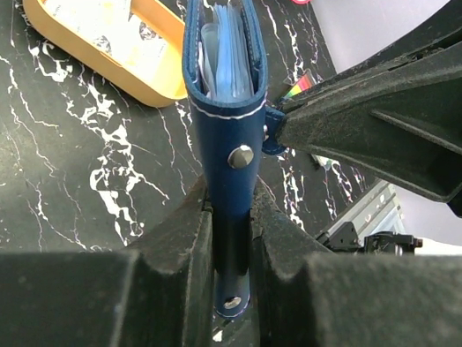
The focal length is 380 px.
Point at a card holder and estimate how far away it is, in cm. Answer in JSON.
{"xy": [227, 117], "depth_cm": 8.4}
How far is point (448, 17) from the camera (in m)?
0.14
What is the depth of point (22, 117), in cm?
34.0
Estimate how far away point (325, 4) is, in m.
0.76
